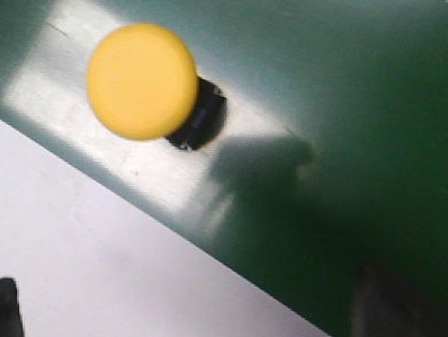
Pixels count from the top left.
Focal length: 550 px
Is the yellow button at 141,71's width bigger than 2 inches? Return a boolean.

False

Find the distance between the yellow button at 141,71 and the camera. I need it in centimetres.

It's roughly 13.7 centimetres from the lens.

